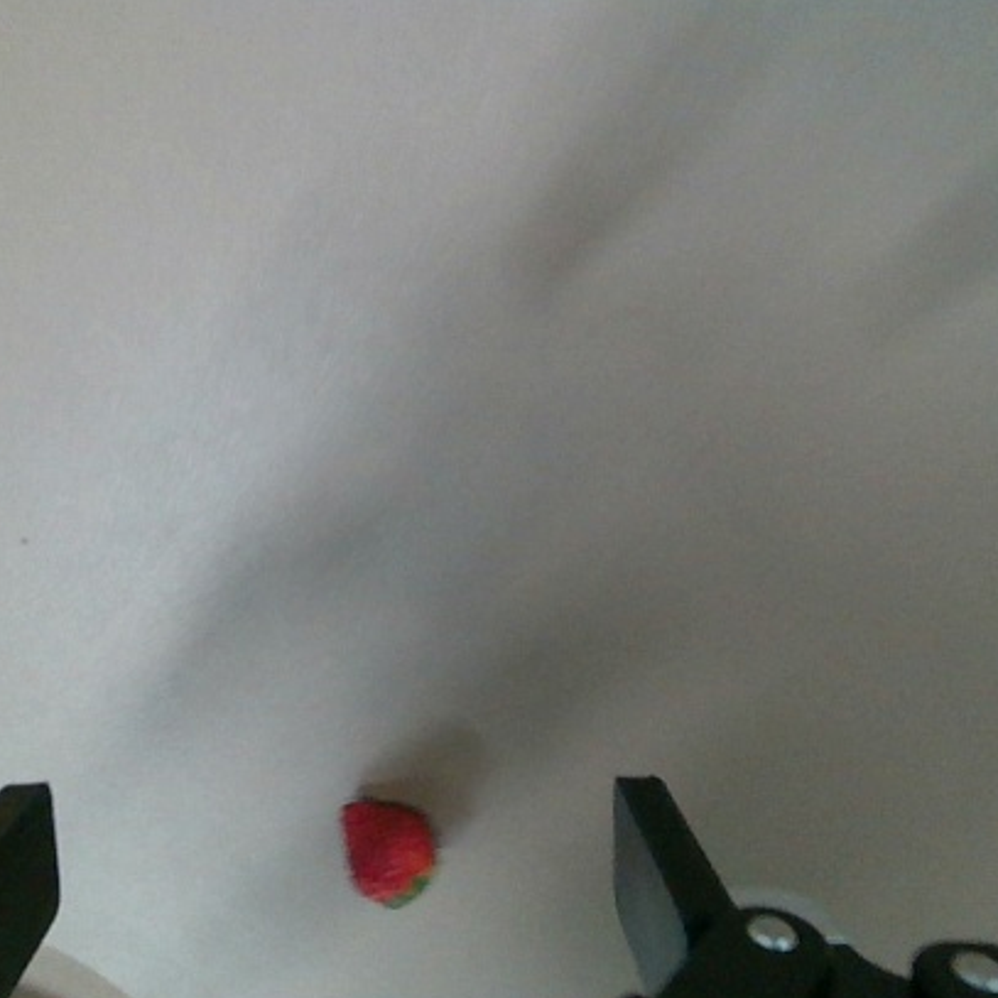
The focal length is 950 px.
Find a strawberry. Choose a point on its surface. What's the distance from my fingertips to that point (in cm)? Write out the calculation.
Where the fingertips would meet: at (336, 793), depth ≈ 16.4 cm
Strawberry: at (388, 852), depth ≈ 32.8 cm
Forward = object depth − fingertip depth = 32.8 − 16.4 = 16.4 cm
Right of the fingertips ≈ 0.7 cm
Down from the fingertips ≈ 8.1 cm
Straight-line distance = √(forward² + right² + down²) = √(16.4² + 0.7² + 8.1²) = 18.3 cm
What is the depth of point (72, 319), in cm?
28.4
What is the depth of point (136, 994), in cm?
42.6
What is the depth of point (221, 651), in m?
0.326
